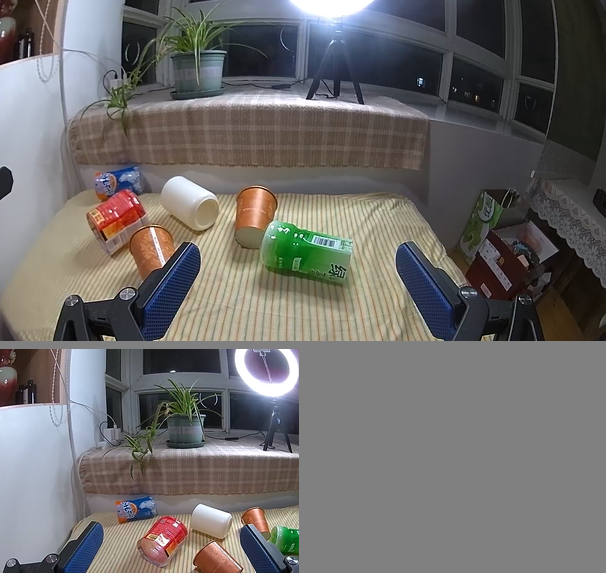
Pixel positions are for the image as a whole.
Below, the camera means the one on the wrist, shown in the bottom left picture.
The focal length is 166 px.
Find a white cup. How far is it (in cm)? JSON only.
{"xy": [211, 524], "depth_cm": 38.1}
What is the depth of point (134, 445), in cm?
44.8
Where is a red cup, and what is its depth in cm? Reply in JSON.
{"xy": [163, 540], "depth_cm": 30.4}
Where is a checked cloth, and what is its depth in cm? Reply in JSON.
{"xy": [201, 471], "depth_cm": 48.1}
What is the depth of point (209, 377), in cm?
98.5
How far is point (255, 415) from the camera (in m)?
1.090
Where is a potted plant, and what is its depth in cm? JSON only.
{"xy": [185, 428], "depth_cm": 53.4}
